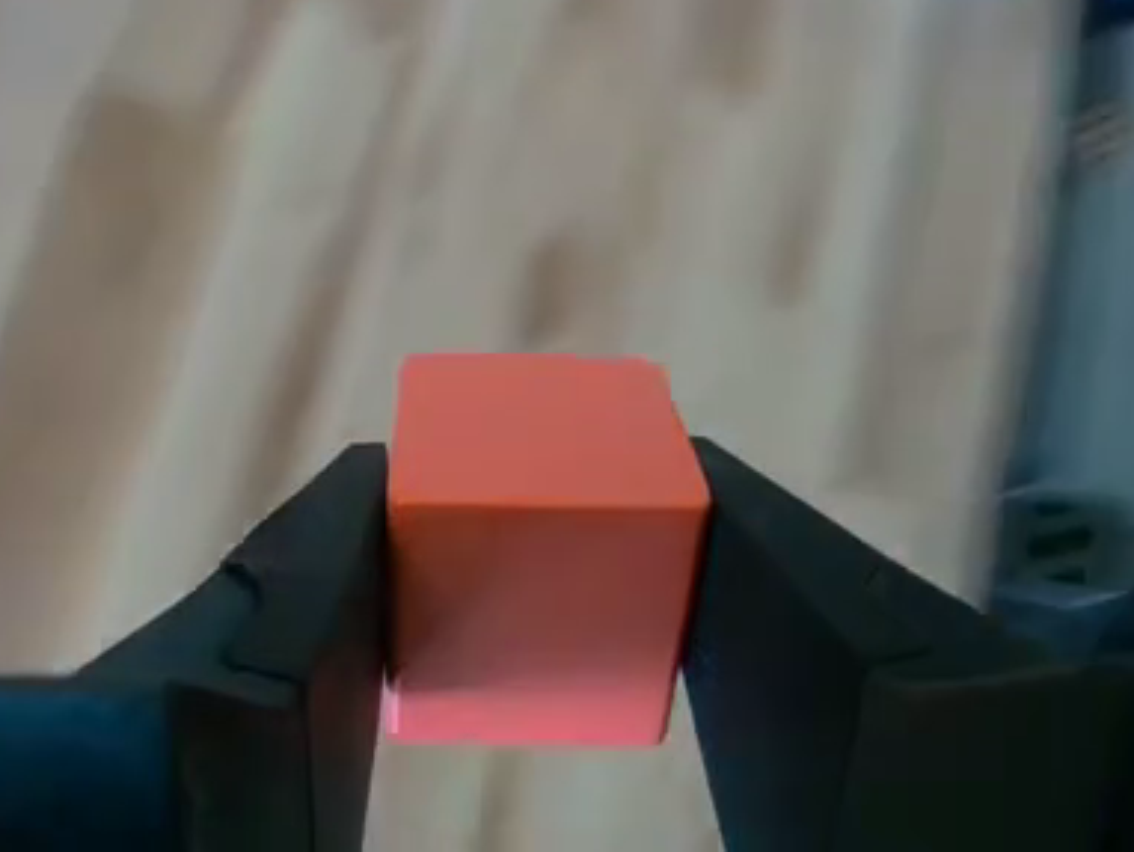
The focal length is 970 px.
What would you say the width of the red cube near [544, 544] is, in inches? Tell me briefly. Around 1.1 inches, I'd say.
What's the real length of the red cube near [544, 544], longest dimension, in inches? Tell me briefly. Best guess, 1.6 inches.
